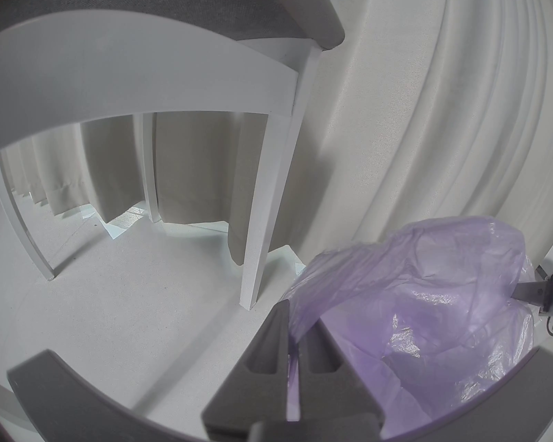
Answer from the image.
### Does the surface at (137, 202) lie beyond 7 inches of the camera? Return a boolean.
true

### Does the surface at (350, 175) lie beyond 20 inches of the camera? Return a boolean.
false

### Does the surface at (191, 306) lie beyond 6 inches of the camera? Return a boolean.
true

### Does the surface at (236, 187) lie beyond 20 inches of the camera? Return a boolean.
false

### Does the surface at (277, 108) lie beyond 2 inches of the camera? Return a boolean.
true

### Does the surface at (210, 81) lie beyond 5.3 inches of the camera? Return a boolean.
false

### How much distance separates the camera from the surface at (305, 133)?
12 inches

